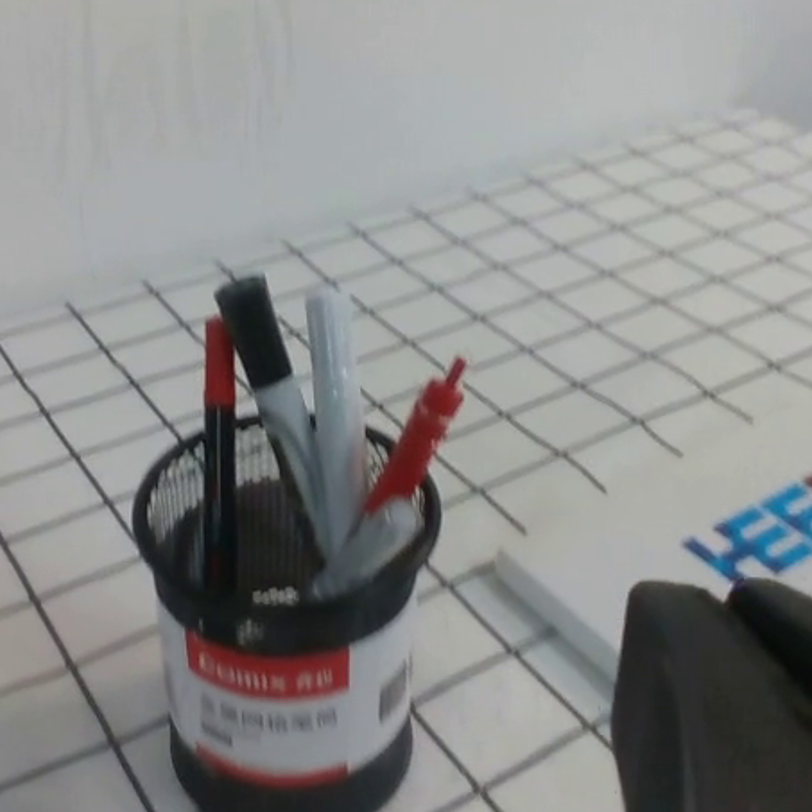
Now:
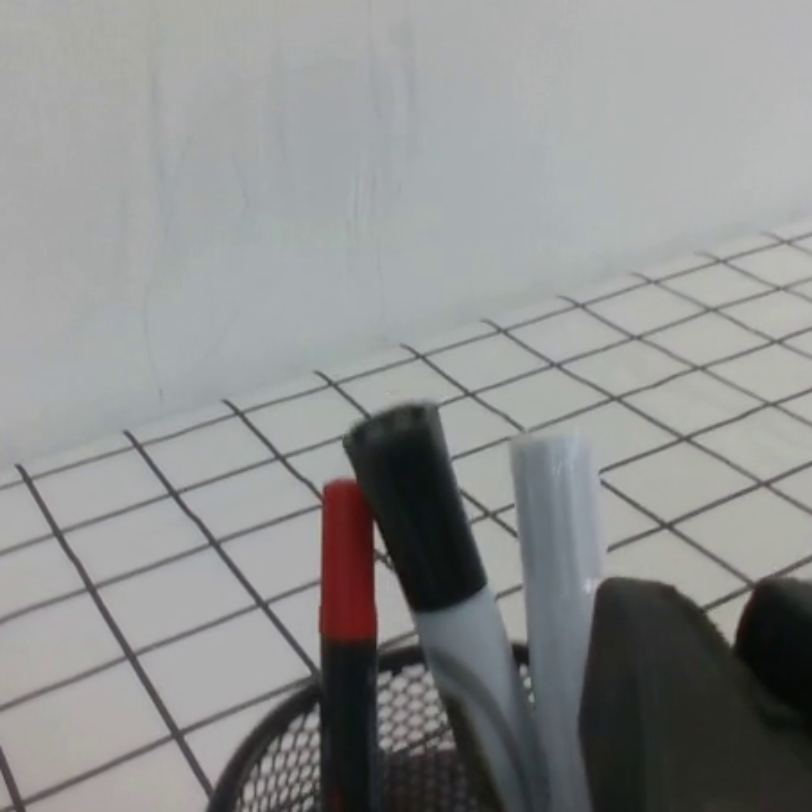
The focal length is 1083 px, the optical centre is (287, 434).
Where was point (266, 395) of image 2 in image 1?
[175, 278]
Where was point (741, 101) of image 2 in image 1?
[555, 55]
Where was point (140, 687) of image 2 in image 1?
[83, 476]
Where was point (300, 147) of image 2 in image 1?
[203, 86]
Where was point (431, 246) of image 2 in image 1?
[306, 165]
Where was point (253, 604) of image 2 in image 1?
[162, 425]
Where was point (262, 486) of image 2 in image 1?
[170, 345]
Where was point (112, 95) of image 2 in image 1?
[59, 44]
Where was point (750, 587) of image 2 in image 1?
[499, 416]
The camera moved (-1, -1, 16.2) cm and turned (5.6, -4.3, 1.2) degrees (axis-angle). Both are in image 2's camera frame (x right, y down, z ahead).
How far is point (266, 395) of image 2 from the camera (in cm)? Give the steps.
In image 1: (175, 278)
Lens distortion: small
Corrected for the turn = (175, 278) rotated by (-5.6, 4.3, -1.2) degrees = (255, 387)
Parallax in x = 255 − 266 = -11 px
Pixels from centre = 255 − 287 = -32 px
Depth = (focal length × move right − pixels from centre × move ahead) / parallax = (1083 × (-1) − (-32) × 16.2) / (-11) = (-1083 − (-518.4)) / (-11) = -564.6 / (-11) = 51.3 cm
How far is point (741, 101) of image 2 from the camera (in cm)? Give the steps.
In image 1: (555, 55)
Lens distortion: small
Corrected for the turn = (555, 55) rotated by (-5.6, 4.3, -1.2) degrees = (627, 157)
Parallax in x = 627 − 741 = -114 px
Pixels from centre = 627 − 287 = 340 px
Depth = (focal length × move right − pixels from centre × move ahead) / parallax = (1083 × (-1) − 340 × 16.2) / (-114) = (-1083 − 5508) / (-114) = -6591 / (-114) = 57.8 cm
